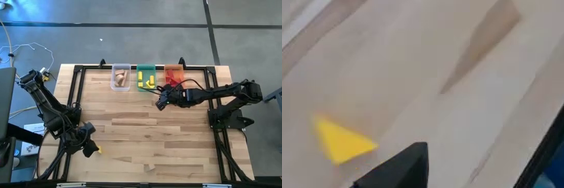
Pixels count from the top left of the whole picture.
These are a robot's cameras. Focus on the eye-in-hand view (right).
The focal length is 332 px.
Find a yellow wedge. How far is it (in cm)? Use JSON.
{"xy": [342, 139], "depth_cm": 20.1}
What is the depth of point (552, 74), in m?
0.339
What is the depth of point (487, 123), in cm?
29.8
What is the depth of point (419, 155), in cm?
9.3
